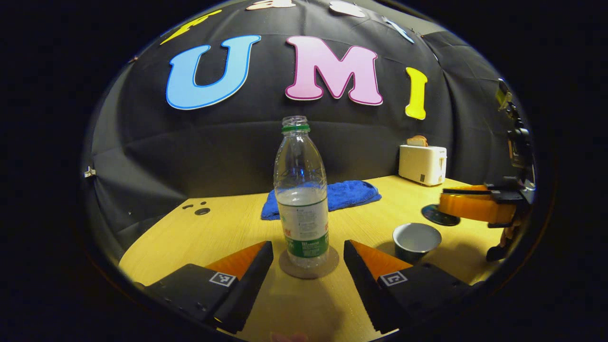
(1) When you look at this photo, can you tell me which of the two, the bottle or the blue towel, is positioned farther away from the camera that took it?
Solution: The blue towel.
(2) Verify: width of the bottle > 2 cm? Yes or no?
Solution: Yes.
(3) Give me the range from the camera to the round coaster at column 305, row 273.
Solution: Approximately 15.5 cm.
